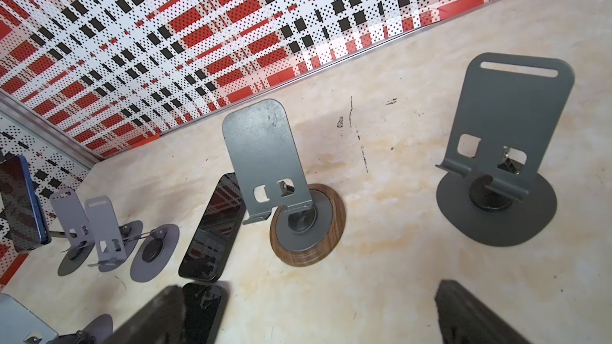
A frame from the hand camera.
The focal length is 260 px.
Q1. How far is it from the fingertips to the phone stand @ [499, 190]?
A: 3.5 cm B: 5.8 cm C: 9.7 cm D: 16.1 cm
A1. D

